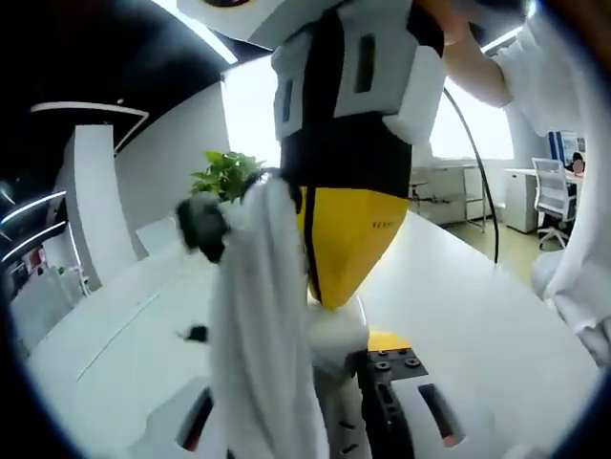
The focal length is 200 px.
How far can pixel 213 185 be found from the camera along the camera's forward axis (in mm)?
736

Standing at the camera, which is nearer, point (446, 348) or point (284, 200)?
point (284, 200)

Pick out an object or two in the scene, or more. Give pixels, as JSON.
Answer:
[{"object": "black plug", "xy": [203, 227]}]

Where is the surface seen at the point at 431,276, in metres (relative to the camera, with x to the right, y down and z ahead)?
(0.135, 0.044, 0.204)

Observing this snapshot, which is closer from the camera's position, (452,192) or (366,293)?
(366,293)

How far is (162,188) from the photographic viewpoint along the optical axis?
7.192 ft

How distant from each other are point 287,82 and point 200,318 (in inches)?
10.64

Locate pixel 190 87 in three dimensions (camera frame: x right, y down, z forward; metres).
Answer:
(-1.664, -2.010, 1.716)

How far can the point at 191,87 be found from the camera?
1722 millimetres

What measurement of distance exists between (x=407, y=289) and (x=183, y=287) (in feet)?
1.258

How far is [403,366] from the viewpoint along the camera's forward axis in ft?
0.218

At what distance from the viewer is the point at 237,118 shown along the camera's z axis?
203.0cm

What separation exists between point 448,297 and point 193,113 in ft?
9.881

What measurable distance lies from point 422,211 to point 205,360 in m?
2.389

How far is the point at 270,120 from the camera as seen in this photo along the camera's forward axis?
2039 millimetres

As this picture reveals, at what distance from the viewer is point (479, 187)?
76.38 inches

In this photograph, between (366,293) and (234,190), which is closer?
(366,293)

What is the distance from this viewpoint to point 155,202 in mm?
2241
